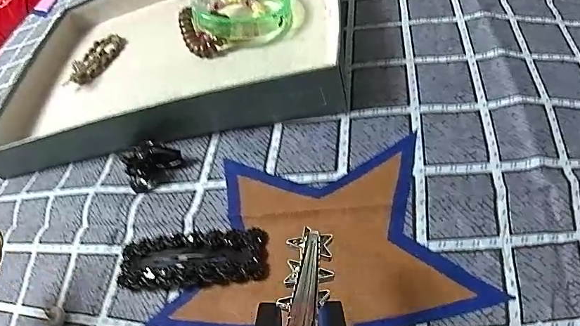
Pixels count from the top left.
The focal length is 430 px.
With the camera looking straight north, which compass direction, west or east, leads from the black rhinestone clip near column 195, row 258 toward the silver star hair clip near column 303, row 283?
east
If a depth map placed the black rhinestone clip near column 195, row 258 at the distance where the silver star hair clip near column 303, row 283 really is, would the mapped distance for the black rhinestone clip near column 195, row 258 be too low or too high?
too low
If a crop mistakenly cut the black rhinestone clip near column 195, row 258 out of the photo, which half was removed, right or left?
left
